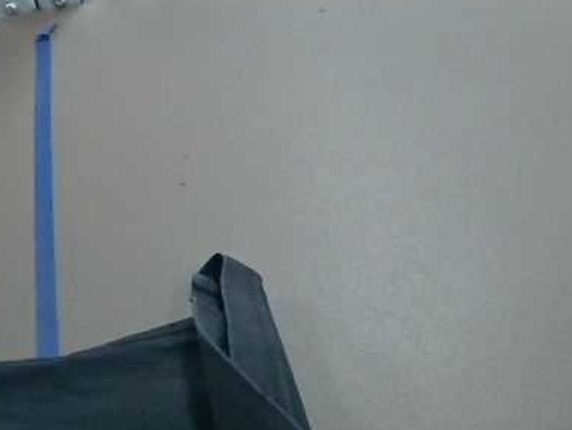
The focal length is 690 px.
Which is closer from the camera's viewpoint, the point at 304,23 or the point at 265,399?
the point at 265,399

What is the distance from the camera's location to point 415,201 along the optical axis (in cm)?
35.5

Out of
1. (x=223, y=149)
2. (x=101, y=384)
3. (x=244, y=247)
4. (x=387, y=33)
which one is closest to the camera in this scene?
(x=101, y=384)

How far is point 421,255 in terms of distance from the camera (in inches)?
13.00

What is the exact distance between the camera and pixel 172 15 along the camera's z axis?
0.480 metres

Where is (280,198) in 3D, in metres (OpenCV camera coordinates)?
(-0.003, -0.008, 0.360)

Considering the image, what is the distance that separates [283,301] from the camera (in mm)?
316

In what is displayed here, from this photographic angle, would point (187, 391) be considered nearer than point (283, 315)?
Yes

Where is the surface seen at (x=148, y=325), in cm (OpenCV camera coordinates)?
(-6.2, 5.0, 31.0)

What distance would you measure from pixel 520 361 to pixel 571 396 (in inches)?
0.93

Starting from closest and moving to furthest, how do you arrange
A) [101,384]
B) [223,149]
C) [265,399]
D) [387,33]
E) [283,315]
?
[265,399] < [101,384] < [283,315] < [223,149] < [387,33]

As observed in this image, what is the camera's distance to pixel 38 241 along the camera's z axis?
347 mm

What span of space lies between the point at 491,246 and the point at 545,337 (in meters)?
0.054

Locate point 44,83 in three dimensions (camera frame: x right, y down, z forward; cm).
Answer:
(-15.0, -8.2, 43.5)

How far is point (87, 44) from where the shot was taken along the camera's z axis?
0.461 m

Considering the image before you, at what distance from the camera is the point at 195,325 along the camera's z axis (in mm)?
298

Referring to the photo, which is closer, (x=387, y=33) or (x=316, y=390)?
(x=316, y=390)

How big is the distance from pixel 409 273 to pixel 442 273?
0.015 meters

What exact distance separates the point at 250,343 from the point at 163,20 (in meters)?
0.271

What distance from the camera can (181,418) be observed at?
27.0cm

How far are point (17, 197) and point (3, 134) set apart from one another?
0.056 metres

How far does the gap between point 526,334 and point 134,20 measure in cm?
32.9

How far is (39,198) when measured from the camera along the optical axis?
1.207ft
